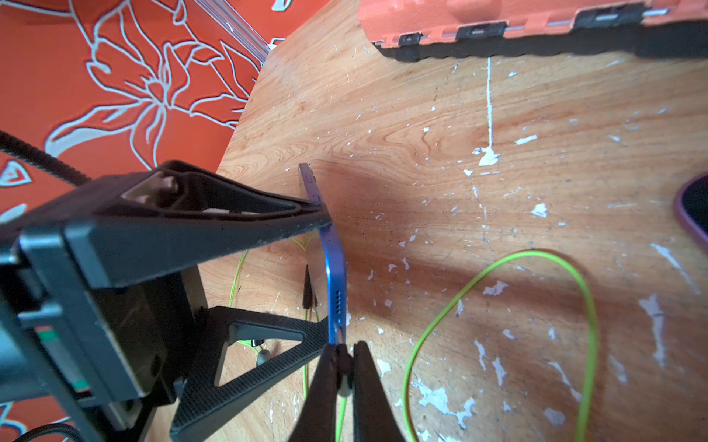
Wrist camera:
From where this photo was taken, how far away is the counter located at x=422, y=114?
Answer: 0.209 metres
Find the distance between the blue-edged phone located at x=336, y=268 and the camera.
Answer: 0.103 metres
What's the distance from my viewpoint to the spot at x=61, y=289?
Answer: 0.074 metres
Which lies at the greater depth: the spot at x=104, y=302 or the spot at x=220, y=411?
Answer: the spot at x=220, y=411
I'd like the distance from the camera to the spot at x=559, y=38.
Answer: 0.134 metres
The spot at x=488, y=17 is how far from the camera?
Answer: 0.150 metres
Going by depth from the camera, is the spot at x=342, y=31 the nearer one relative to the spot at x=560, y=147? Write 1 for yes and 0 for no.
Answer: 0
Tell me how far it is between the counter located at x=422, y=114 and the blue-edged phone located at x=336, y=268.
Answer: 0.161 metres
